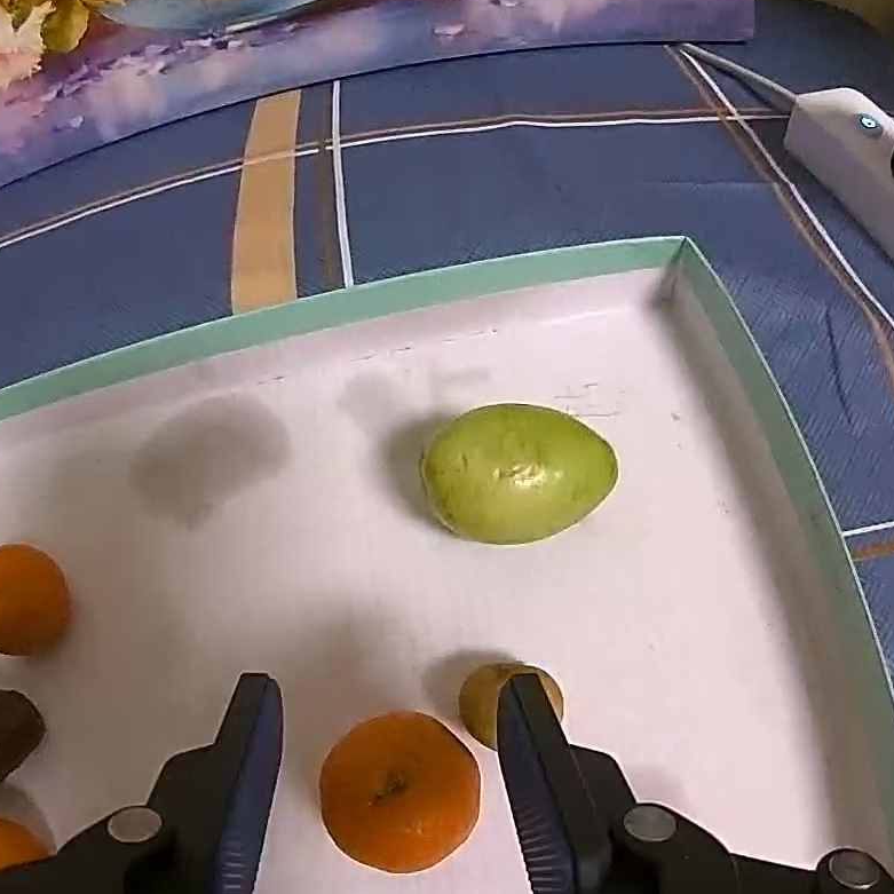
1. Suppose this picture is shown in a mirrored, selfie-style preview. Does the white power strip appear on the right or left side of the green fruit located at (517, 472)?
Left.
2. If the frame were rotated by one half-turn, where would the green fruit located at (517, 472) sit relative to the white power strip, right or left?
Right.
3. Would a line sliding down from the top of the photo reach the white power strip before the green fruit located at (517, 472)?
Yes.
